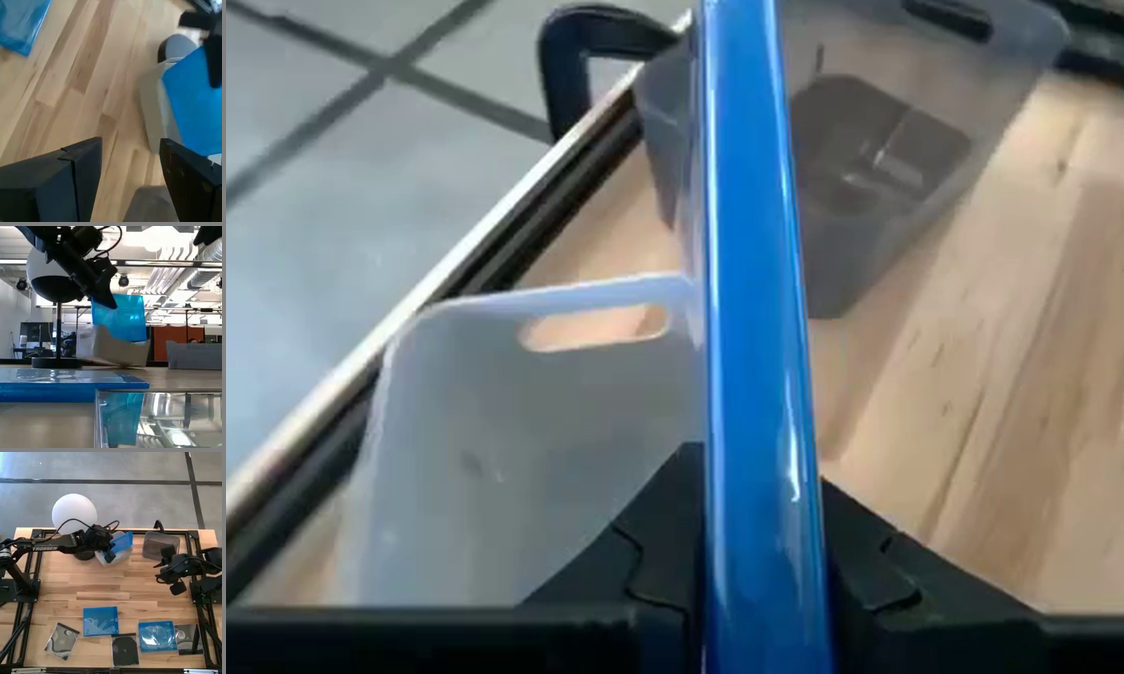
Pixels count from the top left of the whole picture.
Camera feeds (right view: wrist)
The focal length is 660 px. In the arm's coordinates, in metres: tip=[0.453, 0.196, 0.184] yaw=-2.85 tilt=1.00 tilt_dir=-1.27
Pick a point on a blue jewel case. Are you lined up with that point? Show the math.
Blue jewel case: pixel (743, 298)
Where the gripper would land if lowered straight down: (743, 480)
Error right in the picture ≈ -0.002 m
Error up in the picture ≈ 0.009 m
Picture right, in the arm's axes = (cos(yaw), sin(yaw)) = (cos(-2.85), sin(-2.85)) = (-0.958, -0.287)
Picture up, in the arm's axes = (-sin(yaw), cos(yaw)) = (0.287, -0.958)
Move = error right · picture right + error up · picture up = -0.002 · (-0.958, -0.287) + 0.009 · (0.287, -0.958) = (0.004, -0.008) m
Target = tip + move = (0.453, 0.196) + (0.004, -0.008) = (0.457, 0.188) m
Distance to move = √(0.004² + (-0.008)²) = 0.009 m
Lined up (within 0.02 m)? 0.009 < 0.02, so yes
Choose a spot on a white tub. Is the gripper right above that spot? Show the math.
White tub: pixel (504, 452)
Where the gripper would land if lowered straight down: (743, 480)
Error right in the picture ≈ -0.092 m
Error up in the picture ≈ 0.094 m
Picture right, in the arm's axes = (cos(yaw), sin(yaw)) = (cos(-2.85), sin(-2.85)) = (-0.958, -0.287)
Picture up, in the arm's axes = (-sin(yaw), cos(yaw)) = (0.287, -0.958)
Move = error right · picture right + error up · picture up = -0.092 · (-0.958, -0.287) + 0.094 · (0.287, -0.958) = (0.115, -0.064) m
Target = tip + move = (0.453, 0.196) + (0.115, -0.064) = (0.568, 0.132) m
Distance to move = √(0.115² + (-0.064)²) = 0.132 m
Lined up (within 0.02 m)? 0.132 ≥ 0.02, so no
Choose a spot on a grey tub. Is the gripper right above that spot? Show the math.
Grey tub: pixel (881, 166)
Where the gripper would land if lowered straight down: (743, 480)
Error right in the picture ≈ 0.103 m
Error up in the picture ≈ 0.275 m
Picture right, in the arm's axes = (cos(yaw), sin(yaw)) = (cos(-2.85), sin(-2.85)) = (-0.958, -0.287)
Picture up, in the arm's axes = (-sin(yaw), cos(yaw)) = (0.287, -0.958)
Move = error right · picture right + error up · picture up = 0.103 · (-0.958, -0.287) + 0.275 · (0.287, -0.958) = (-0.020, -0.293) m
Target = tip + move = (0.453, 0.196) + (-0.020, -0.293) = (0.433, -0.097) m
Distance to move = √((-0.020)² + (-0.293)²) = 0.294 m
Lined up (within 0.02 m)? 0.294 ≥ 0.02, so no
